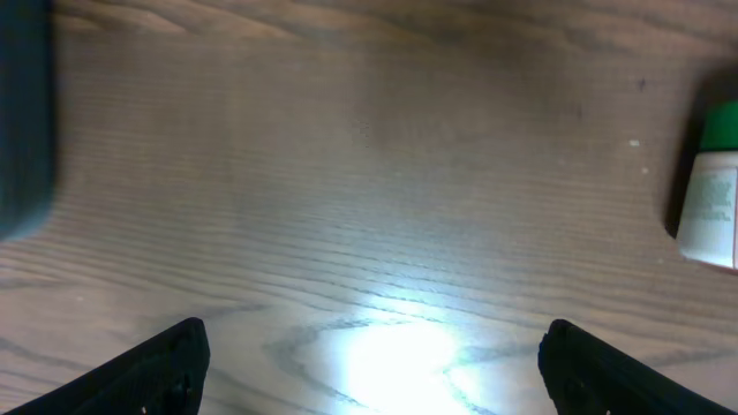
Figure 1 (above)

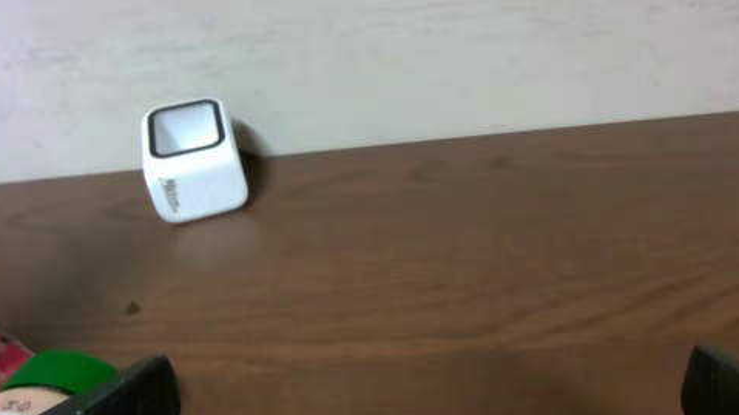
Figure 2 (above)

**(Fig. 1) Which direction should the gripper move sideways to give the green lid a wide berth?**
Left.

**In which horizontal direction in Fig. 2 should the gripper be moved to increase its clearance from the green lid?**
Right.

